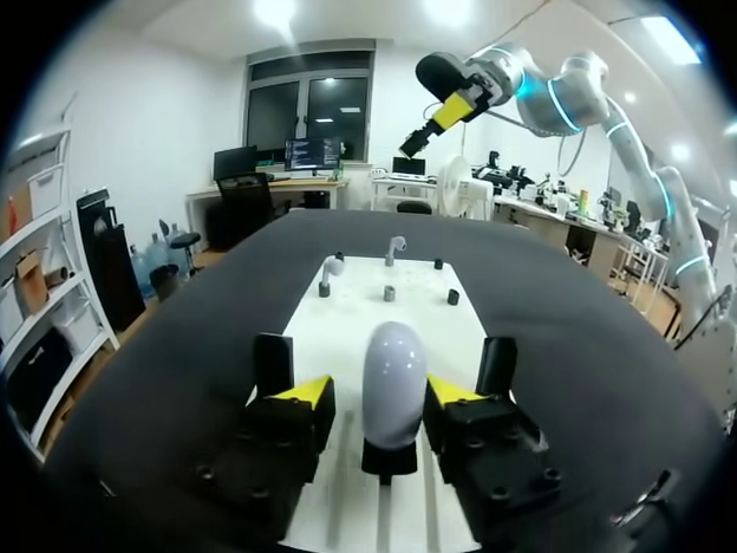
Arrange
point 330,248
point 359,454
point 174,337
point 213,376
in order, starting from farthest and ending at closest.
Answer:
point 330,248 → point 174,337 → point 213,376 → point 359,454

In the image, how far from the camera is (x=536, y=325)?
0.653ft

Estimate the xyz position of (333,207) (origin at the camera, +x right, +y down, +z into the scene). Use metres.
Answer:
(-0.302, -0.596, 2.078)

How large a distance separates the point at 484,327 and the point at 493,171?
5.637 feet

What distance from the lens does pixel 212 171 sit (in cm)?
237.7

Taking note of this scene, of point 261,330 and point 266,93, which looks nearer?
point 261,330

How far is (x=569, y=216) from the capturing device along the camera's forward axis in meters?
1.250

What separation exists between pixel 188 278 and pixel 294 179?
139.0 centimetres

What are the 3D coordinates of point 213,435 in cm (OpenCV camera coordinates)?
(-8.9, 8.8, 9.8)

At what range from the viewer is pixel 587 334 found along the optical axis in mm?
179

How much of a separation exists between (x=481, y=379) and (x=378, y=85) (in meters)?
3.007

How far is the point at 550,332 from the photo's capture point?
0.188 meters

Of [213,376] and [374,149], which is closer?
[213,376]

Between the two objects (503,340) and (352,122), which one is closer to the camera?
(503,340)

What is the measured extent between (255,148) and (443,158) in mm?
2063

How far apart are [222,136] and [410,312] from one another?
334.3cm

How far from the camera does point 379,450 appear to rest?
78 millimetres

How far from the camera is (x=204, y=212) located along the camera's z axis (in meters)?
2.408

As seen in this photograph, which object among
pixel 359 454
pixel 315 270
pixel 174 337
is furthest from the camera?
pixel 315 270

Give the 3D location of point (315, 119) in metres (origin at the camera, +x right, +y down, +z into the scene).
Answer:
(-0.637, -1.862, 2.491)

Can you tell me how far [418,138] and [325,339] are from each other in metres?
0.265

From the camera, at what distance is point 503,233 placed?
0.528 m

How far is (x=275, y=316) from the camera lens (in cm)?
20.8
